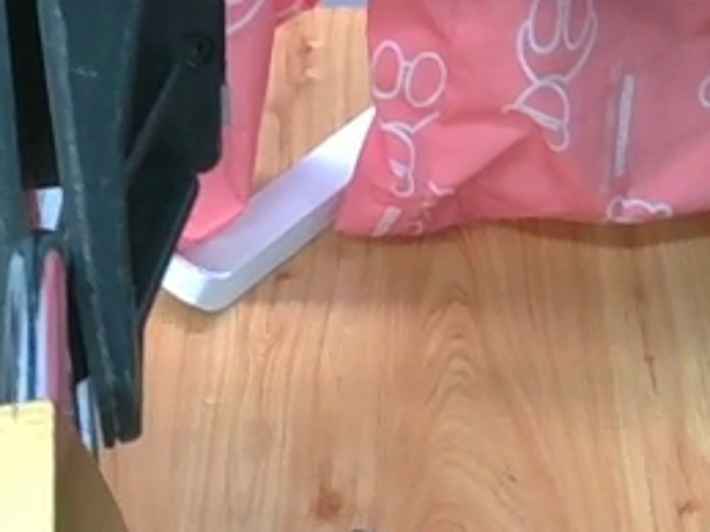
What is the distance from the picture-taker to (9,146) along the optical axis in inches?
6.77

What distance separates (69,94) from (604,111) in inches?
14.87

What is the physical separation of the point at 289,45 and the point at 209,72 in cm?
47.5

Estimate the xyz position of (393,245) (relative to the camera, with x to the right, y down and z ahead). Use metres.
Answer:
(0.017, -0.009, 0.583)

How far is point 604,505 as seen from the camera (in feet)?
1.590

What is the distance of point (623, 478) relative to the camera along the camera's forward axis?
1.618 feet

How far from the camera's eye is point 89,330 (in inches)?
6.61

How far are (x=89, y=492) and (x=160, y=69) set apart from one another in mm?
104

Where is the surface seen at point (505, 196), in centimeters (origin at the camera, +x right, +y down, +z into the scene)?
(6.5, -3.0, 55.1)

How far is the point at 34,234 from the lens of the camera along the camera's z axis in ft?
0.558

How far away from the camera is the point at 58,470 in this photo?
0.364 feet

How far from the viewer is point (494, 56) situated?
0.489 meters

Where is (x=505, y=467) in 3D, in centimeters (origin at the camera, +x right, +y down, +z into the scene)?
(6.1, 8.3, 49.6)

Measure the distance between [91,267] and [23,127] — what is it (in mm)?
27

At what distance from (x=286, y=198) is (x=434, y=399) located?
0.126m

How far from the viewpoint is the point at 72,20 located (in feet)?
0.575

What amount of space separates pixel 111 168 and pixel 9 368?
33 mm

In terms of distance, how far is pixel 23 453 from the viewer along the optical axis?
11.1cm
